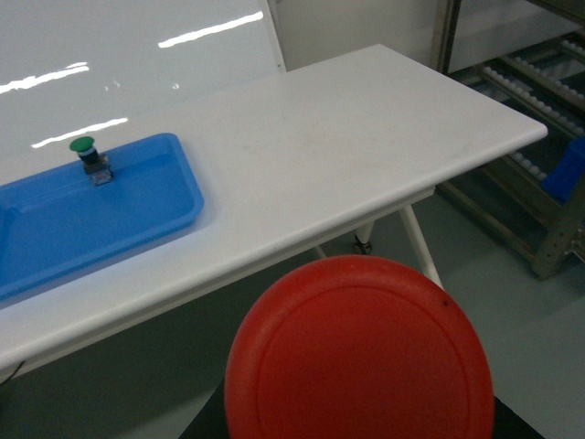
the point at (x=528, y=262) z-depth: 122.6 cm
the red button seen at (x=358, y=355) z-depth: 7.3 cm
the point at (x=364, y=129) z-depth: 65.7 cm
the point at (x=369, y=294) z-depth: 7.6 cm
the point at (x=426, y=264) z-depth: 101.9 cm
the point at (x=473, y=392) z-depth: 6.9 cm
